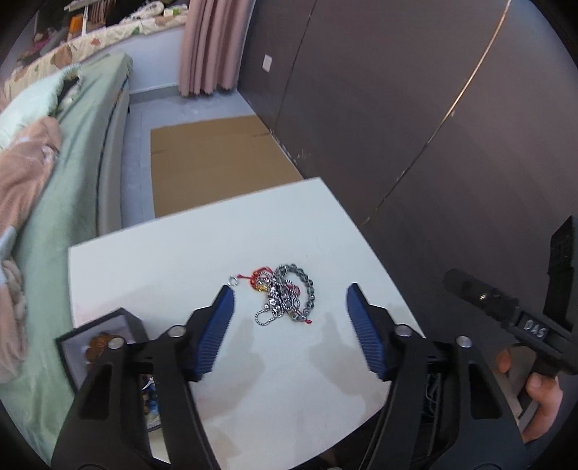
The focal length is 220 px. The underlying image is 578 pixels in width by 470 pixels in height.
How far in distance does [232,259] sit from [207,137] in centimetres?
102.7

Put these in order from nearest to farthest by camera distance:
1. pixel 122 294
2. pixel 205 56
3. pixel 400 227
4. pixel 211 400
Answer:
pixel 211 400 → pixel 122 294 → pixel 400 227 → pixel 205 56

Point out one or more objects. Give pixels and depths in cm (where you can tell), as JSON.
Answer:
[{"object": "bed", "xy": [72, 152]}, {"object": "black box", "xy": [104, 336]}, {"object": "dark panelled wall", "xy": [397, 109], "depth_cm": 53.1}, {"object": "white table", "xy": [181, 260], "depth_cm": 25.4}]

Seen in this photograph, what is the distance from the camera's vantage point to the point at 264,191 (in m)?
0.349

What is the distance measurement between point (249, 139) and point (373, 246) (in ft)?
2.759

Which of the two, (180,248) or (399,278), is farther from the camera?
(399,278)

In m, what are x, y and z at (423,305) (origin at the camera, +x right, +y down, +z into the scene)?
(0.455, 0.249, 0.625)

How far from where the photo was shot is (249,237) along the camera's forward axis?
29.8 cm

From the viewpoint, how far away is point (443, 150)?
0.458 m

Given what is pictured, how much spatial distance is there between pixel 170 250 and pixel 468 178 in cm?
64.9

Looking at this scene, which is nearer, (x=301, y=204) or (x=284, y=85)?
(x=301, y=204)

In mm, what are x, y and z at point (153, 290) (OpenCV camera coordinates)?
(-162, 70, 223)

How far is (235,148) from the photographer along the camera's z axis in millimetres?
1065

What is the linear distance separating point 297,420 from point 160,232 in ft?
0.953

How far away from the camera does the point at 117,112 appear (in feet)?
2.155

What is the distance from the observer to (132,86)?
0.993m

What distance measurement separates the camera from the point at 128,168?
2.715ft

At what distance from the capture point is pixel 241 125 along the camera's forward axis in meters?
1.193
